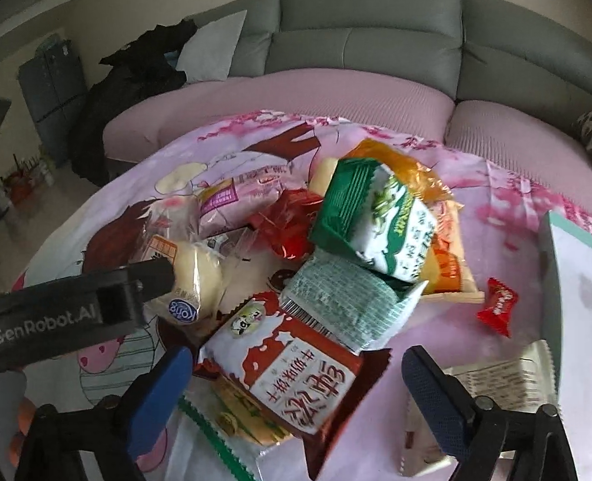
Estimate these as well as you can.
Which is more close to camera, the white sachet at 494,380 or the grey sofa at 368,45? I'd say the white sachet.
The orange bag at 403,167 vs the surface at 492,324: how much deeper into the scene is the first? Looks like 0.070 m.
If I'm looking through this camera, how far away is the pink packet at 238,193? The depth is 0.208 m.
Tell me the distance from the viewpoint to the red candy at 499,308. 0.129 m or so.
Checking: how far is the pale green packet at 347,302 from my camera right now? Around 0.131 m.
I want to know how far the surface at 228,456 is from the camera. Roughly 0.093 m.
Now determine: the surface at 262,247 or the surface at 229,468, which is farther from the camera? That's the surface at 262,247.
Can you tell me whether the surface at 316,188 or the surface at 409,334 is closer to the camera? The surface at 409,334 is in front.
